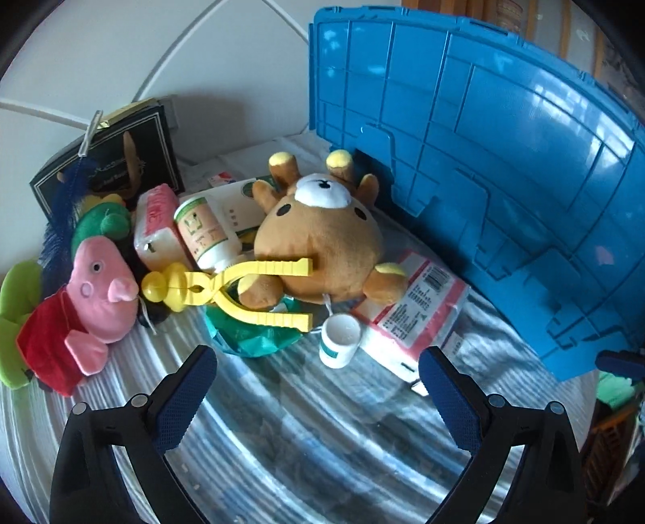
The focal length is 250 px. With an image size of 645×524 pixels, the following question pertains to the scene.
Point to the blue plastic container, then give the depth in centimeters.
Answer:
(483, 162), 16.3 centimeters

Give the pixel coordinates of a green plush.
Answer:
[100, 225]

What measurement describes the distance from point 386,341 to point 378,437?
0.093 metres

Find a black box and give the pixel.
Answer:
[113,162]

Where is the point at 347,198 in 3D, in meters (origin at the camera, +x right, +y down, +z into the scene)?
(0.025, -0.068, 0.209)

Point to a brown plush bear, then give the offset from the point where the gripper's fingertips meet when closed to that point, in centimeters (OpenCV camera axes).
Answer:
(322,238), offset (0.3, -6.4, 5.9)

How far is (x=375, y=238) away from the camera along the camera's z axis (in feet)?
0.707

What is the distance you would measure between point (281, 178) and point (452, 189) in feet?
0.616

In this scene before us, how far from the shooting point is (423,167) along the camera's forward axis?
0.719 ft

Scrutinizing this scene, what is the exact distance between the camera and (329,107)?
277mm

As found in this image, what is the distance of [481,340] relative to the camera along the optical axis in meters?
0.244

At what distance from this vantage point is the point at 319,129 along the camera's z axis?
1.046 feet

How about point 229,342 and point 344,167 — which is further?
point 344,167

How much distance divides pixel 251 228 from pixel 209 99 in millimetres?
366

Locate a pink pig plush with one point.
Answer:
(100, 299)

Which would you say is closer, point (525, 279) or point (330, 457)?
point (330, 457)

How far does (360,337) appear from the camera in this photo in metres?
0.194

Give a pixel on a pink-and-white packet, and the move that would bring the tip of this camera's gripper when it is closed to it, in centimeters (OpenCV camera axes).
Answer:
(414, 313), offset (8.7, 0.0, 8.2)

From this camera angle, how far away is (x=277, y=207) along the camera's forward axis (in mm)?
222

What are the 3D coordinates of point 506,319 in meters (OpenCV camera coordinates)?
(0.257, 0.059, 0.264)

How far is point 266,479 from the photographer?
0.160 meters

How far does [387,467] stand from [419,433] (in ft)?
0.151
